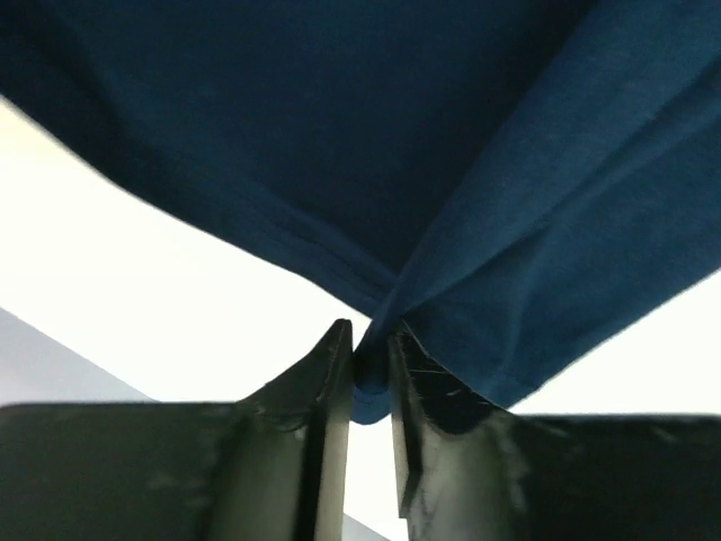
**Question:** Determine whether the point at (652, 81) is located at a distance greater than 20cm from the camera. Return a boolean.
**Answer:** false

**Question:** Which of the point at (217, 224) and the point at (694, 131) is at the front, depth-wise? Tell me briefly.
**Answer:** The point at (694, 131).

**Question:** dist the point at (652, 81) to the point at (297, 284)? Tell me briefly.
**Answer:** Just about 14.4cm.

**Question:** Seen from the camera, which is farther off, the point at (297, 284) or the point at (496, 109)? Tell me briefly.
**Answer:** That's the point at (297, 284).

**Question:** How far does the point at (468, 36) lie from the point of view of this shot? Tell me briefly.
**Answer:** Roughly 11.5cm from the viewpoint.

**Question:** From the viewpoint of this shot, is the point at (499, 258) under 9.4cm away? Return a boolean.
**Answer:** false

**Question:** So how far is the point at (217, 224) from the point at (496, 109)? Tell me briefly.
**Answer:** Around 10.8cm.

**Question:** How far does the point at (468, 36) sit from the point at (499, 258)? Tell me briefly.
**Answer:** They're about 7.0cm apart.

